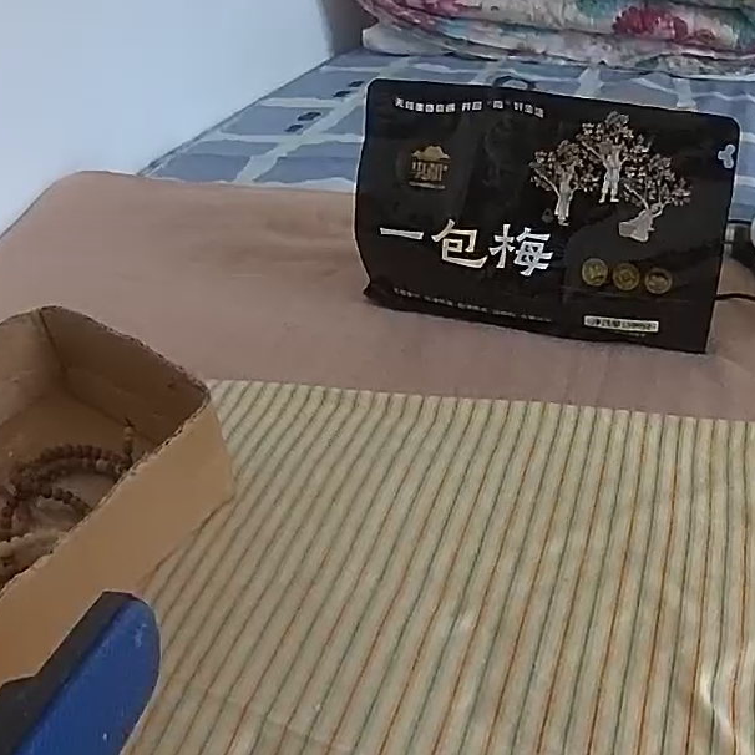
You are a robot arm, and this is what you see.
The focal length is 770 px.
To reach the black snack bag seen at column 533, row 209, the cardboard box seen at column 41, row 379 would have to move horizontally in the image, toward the right.
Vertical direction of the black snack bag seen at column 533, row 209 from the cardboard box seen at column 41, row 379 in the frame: up
